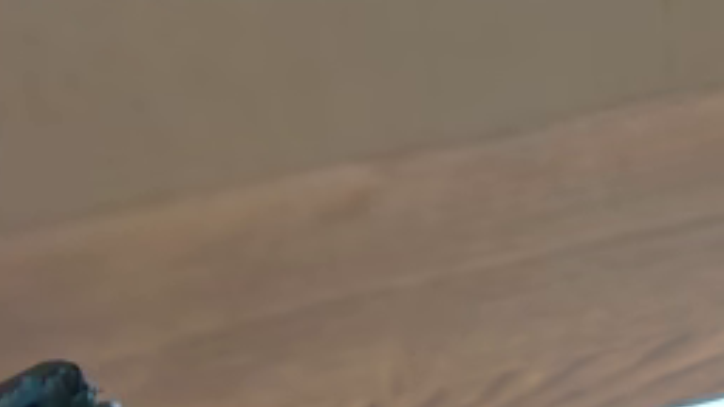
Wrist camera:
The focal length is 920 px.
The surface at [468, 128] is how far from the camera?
It's 25.2 inches away.
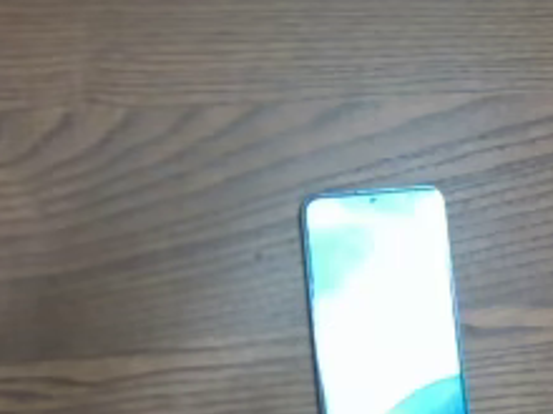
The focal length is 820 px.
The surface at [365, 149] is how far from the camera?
It's 17.5 inches away.
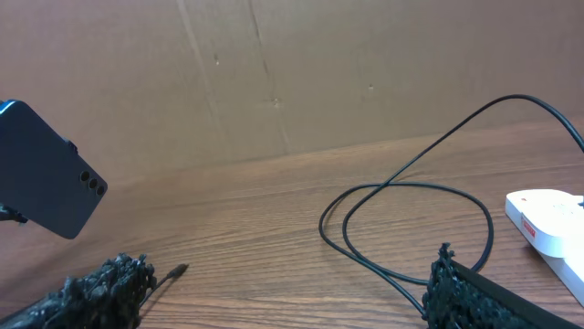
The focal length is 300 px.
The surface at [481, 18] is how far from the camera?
It's 19.2 inches away.
